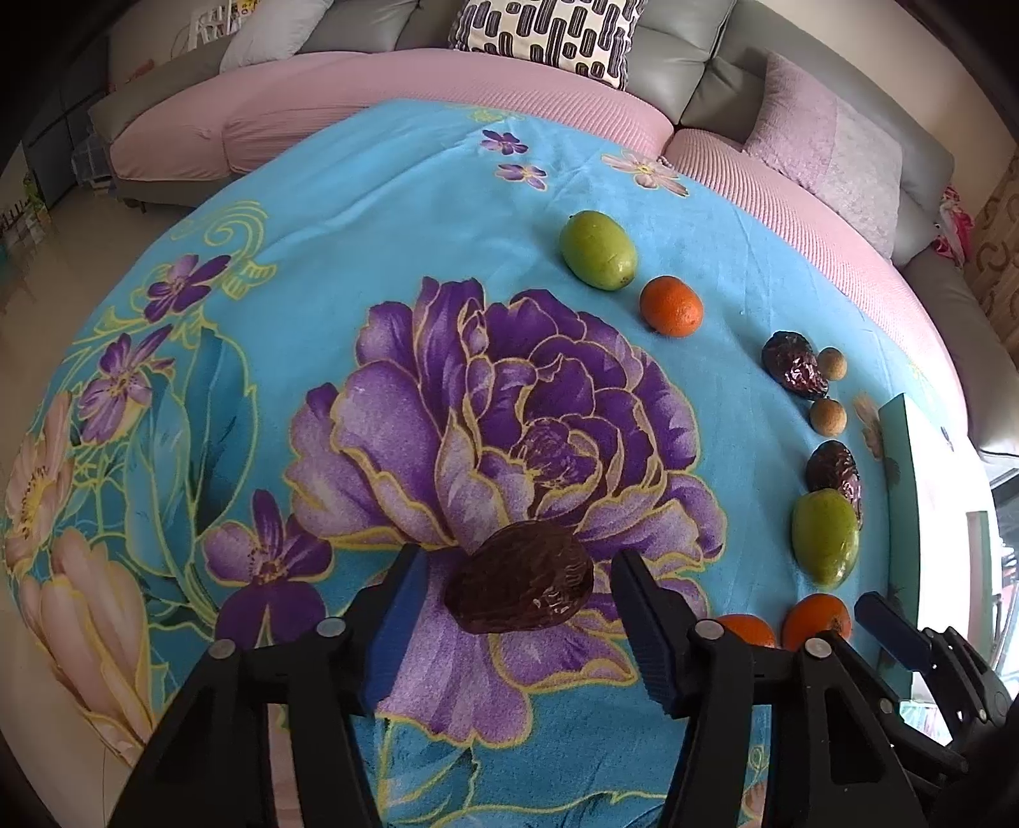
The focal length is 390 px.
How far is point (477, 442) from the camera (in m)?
0.139
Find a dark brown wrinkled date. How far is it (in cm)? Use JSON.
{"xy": [528, 576], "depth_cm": 10.2}
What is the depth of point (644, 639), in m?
0.083
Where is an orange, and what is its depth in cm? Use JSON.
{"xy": [670, 306], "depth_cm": 17.5}
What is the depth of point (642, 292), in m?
0.186
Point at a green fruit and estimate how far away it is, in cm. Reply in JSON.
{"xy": [599, 251], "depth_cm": 17.8}
